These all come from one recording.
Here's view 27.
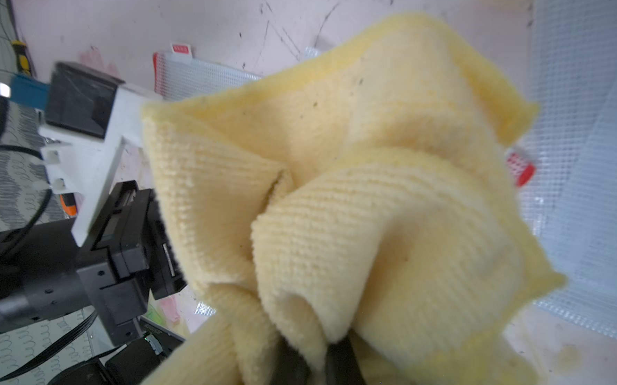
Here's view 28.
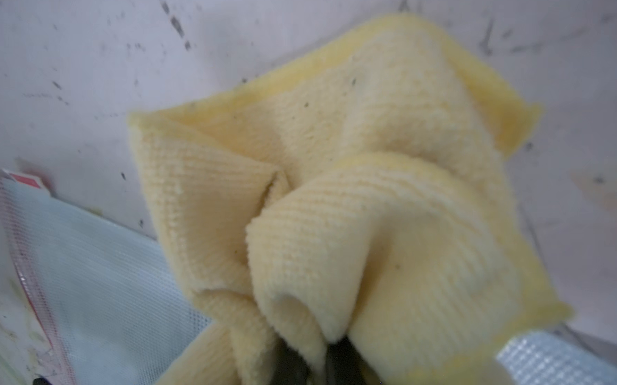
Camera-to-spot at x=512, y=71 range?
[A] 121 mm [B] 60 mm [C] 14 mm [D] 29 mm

[B] 60 mm

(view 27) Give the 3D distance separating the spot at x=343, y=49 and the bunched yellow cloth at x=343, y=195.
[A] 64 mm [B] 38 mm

[B] 38 mm

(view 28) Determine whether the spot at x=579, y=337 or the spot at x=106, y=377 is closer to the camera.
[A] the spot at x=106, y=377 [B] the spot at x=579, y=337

[B] the spot at x=579, y=337

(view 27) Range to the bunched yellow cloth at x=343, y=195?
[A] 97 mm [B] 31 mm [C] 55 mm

[C] 55 mm

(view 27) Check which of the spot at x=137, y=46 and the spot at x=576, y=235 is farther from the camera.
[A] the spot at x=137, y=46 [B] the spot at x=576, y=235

[A] the spot at x=137, y=46

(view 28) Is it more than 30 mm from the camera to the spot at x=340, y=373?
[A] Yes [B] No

[A] Yes

